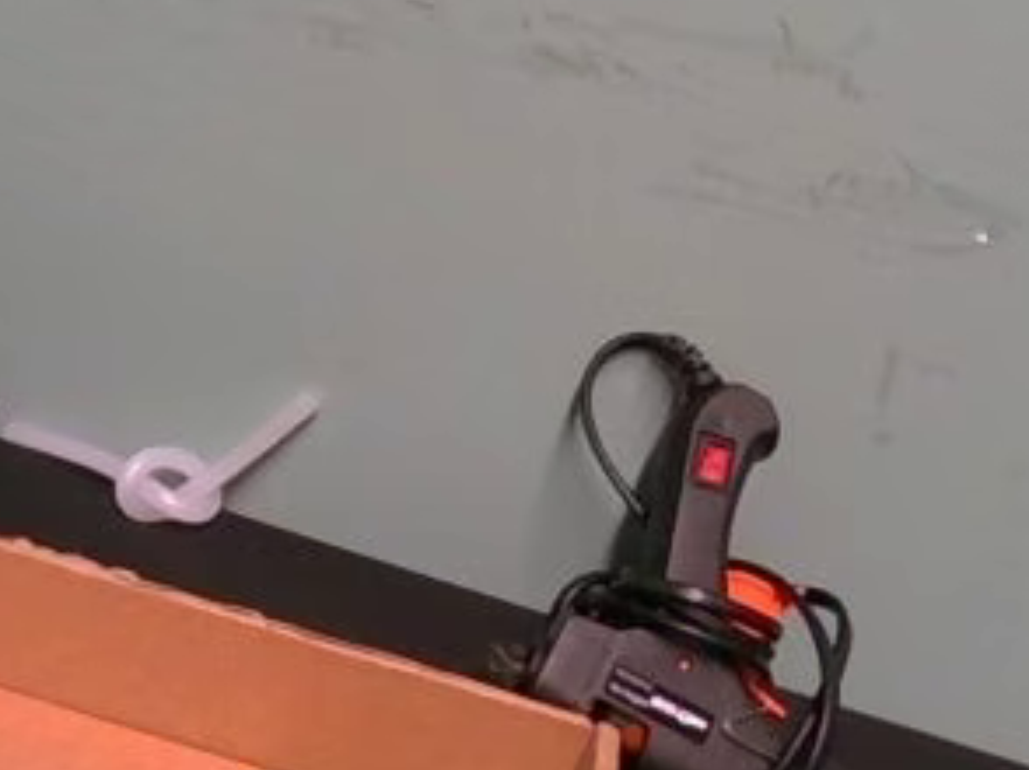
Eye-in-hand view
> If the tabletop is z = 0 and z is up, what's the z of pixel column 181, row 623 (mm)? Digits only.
33
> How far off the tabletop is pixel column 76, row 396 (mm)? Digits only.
21
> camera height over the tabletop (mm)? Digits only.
223
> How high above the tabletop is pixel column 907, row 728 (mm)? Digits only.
0
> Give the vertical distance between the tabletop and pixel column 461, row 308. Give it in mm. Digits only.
87
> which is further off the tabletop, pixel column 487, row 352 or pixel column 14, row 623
pixel column 487, row 352
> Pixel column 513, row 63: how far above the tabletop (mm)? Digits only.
156
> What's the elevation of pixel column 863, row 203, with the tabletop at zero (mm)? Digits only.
148
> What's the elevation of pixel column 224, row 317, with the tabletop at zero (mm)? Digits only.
62
